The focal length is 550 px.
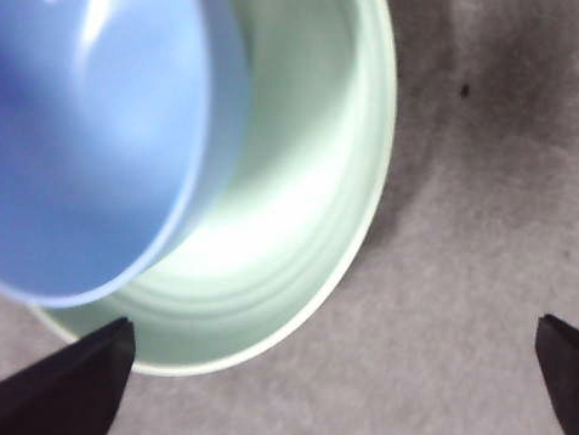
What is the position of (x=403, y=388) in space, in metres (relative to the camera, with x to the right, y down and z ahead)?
(0.041, 0.061, 0.196)

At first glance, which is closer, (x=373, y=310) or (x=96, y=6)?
(x=373, y=310)

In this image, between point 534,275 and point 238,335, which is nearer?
point 534,275

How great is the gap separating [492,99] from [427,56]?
2.6 centimetres

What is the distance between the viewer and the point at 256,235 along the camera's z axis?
8.32 inches

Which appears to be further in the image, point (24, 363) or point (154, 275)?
point (24, 363)

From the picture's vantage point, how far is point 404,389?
0.641 ft

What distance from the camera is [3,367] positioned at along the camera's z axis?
0.299 metres

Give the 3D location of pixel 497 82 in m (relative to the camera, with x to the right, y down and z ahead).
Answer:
(0.065, -0.043, 0.167)

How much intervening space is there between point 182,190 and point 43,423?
73 millimetres

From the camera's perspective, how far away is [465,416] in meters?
0.186

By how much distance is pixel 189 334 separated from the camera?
8.53 inches

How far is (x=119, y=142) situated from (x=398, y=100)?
119 millimetres

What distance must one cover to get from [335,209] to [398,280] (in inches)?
1.34

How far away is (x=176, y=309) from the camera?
22.7 cm

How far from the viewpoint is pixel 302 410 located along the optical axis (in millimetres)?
217

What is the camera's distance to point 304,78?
0.648 ft

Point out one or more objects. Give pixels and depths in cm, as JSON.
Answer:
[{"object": "green plate", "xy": [325, 131], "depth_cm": 19.3}, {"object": "open tabletop", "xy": [544, 156], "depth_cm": 16.4}, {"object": "blue bowl", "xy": [60, 95], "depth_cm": 24.0}]
